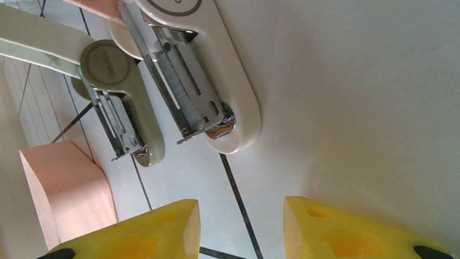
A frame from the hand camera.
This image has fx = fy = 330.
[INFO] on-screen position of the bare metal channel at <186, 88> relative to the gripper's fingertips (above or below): above
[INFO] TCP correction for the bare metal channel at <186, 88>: left 2 centimetres; up 3 centimetres
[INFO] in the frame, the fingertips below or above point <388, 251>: above
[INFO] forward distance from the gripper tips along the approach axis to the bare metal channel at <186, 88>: 2 centimetres
